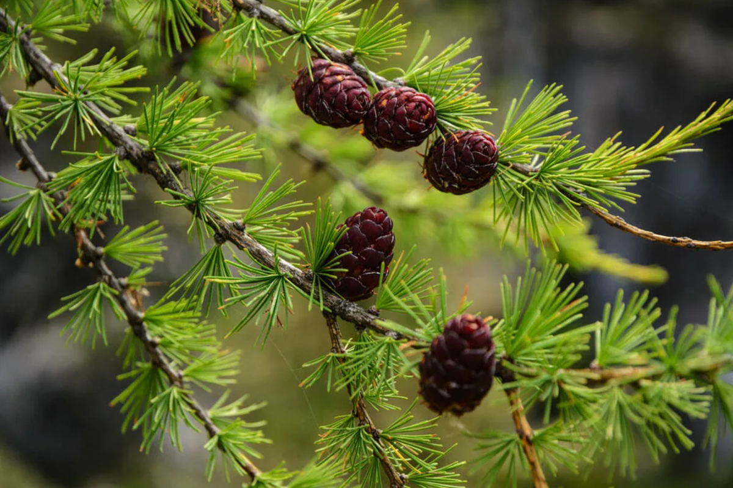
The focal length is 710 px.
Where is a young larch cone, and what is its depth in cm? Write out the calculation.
Position in the image: (458, 366)
Endpoints: (441, 412), (477, 316)
Size in the image = sqrt((477 - 441)^2 + (412 - 316)^2) = 103 px
Actual size: about 2.7 cm
Distance = focal length * actual size / size in the image = 710 * 2.7 / 103 = 18.6 cm
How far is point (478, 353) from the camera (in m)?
0.185
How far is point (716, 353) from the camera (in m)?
0.182
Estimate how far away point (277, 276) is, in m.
0.219
